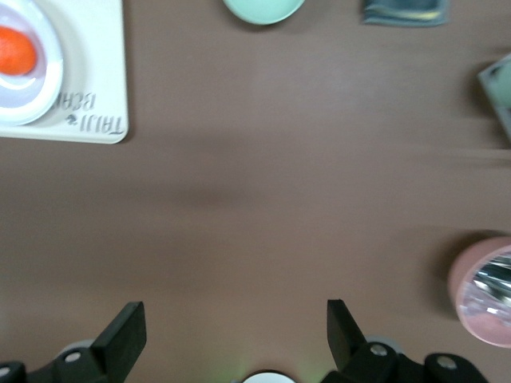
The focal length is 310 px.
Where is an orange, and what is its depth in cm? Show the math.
Location: (18, 56)
Edge pixels: (18, 31), (18, 74)
Span in the image = 74 − 31 = 43 px
Physical span ≈ 6.6 cm
Depth = focal length × physical span / span in the image = 310 × 6.6 / 43 = 47.6 cm
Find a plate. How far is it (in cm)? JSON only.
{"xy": [27, 95], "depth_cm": 54.9}
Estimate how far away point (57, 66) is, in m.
0.532
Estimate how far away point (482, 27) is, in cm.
47.8
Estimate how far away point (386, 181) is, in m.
0.555
